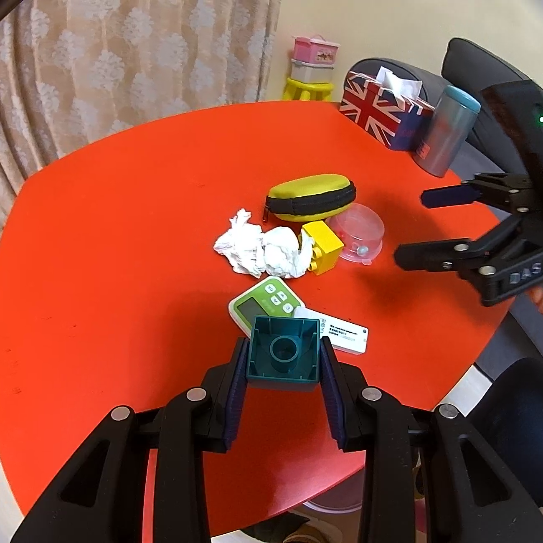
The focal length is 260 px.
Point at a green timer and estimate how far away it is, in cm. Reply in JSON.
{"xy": [270, 298], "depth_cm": 18.8}
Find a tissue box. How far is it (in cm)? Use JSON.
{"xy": [397, 121], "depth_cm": 32.7}
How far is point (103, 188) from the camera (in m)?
0.24
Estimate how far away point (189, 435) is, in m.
0.06
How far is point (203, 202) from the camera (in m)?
0.24
